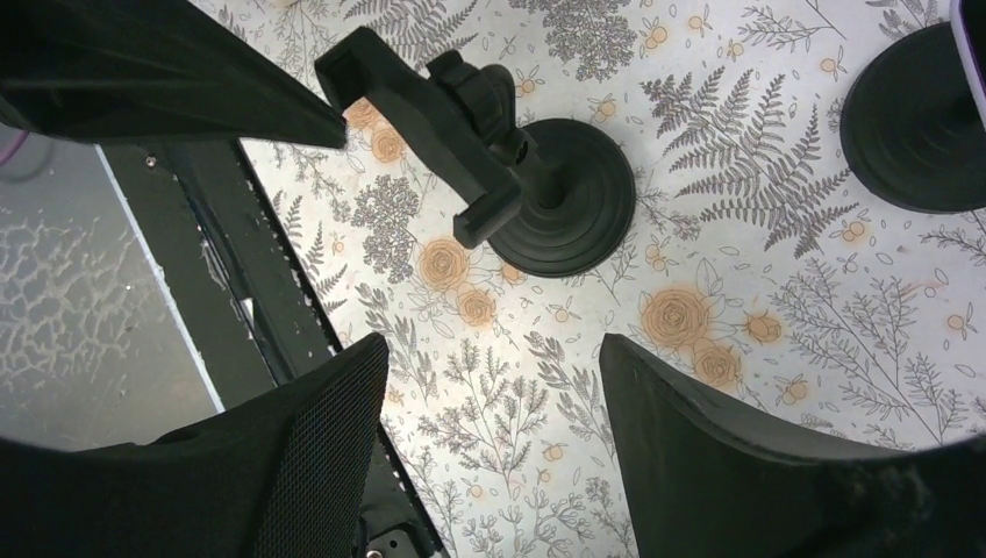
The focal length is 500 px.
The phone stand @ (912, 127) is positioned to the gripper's right.
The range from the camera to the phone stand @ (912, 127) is 29.2 centimeters.
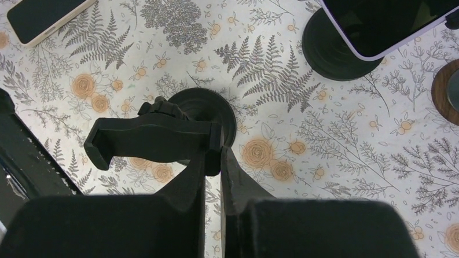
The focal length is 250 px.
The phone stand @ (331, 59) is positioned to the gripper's right.
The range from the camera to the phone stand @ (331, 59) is 34.0 centimeters.
